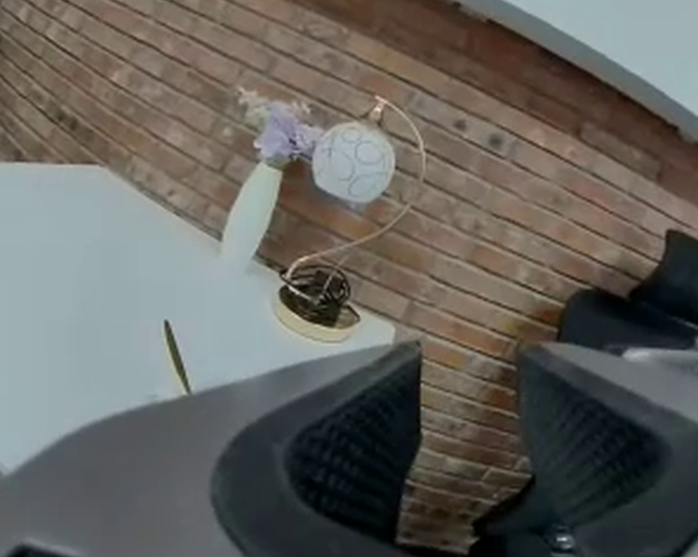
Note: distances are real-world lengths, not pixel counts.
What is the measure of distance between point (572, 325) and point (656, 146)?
19.17 inches

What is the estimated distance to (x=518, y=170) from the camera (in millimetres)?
668

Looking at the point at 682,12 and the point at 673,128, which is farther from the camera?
the point at 673,128

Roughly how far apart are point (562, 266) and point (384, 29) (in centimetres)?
67.3

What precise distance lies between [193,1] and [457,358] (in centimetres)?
104.6

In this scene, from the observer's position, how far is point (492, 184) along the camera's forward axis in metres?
0.688

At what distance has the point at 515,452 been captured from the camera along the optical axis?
2.848ft

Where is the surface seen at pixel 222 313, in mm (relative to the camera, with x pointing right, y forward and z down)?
(-202, 609, 60)

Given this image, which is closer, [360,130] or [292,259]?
[360,130]

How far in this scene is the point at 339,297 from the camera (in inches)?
26.99

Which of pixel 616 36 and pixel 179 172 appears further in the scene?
pixel 179 172

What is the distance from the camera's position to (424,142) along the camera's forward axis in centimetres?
69.1

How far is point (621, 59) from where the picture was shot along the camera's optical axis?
0.439 meters

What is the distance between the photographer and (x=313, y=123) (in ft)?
2.377

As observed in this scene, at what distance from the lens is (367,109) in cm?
69.5

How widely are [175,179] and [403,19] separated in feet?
2.064

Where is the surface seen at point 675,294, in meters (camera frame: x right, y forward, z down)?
(0.619, 0.520, 0.079)
